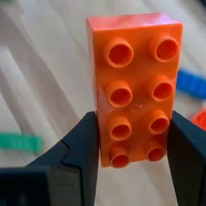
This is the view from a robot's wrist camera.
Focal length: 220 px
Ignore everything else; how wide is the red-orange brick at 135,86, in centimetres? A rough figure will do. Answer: 3
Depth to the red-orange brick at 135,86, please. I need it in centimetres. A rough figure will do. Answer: 8
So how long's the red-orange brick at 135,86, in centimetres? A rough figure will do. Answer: 6
